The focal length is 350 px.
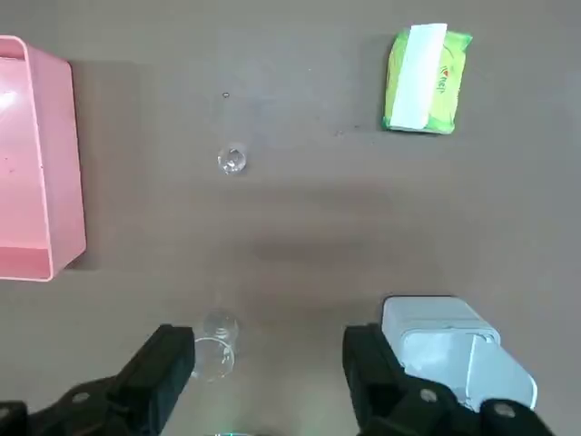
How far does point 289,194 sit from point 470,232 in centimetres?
31.1

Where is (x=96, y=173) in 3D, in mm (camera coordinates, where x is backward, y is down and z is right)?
(-560, -77, -316)

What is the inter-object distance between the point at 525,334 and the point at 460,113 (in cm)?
41.9

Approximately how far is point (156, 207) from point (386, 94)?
39.8cm

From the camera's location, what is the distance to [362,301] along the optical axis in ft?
2.025

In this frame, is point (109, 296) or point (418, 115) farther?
point (109, 296)

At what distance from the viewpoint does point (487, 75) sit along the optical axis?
523 millimetres

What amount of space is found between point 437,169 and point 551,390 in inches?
19.49

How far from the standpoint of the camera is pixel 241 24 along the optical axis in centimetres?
50.6

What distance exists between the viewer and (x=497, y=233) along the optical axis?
0.587 metres

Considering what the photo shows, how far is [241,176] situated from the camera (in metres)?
0.562

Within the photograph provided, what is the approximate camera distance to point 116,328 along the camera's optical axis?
0.631 metres

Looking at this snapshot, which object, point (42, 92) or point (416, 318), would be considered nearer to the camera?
point (42, 92)

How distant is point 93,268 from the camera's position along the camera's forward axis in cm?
60.2

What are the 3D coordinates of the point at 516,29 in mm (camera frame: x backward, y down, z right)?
(-507, -280, 326)

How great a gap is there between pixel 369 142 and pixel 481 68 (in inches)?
7.68

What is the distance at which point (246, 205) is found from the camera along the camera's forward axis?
57.3 centimetres

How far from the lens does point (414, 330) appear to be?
1.637ft

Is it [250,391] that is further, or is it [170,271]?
[250,391]

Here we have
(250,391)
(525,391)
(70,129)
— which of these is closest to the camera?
(525,391)

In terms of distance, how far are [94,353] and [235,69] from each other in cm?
56.3

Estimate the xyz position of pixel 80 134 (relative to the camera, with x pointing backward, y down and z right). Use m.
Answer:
(-0.545, -0.136, -0.333)

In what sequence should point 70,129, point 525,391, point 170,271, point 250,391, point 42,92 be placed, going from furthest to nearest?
1. point 250,391
2. point 170,271
3. point 70,129
4. point 42,92
5. point 525,391
